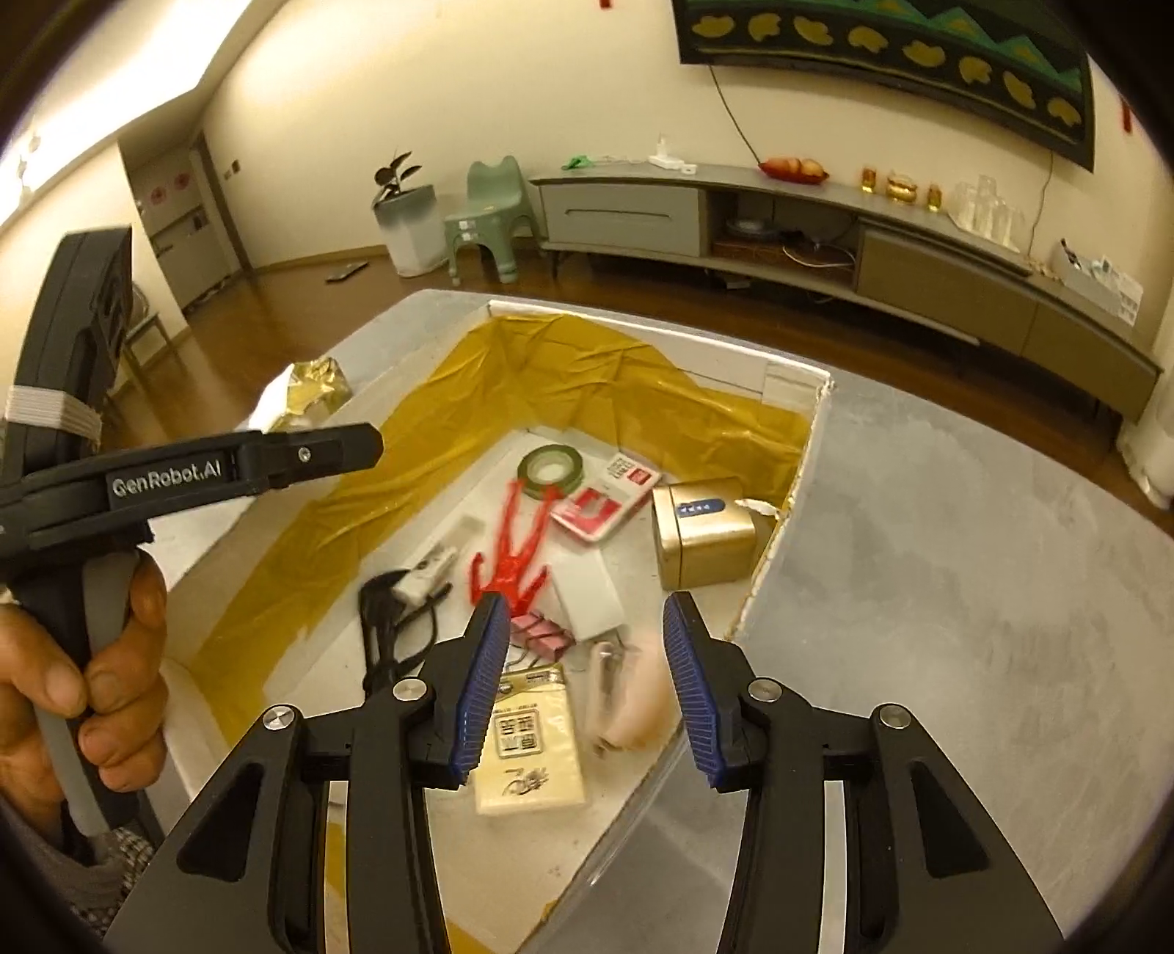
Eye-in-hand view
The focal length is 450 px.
1. How wide must the gripper open to fit around the gold tin @ (706, 538)?
A) 77 millimeters
B) 53 millimeters
B)
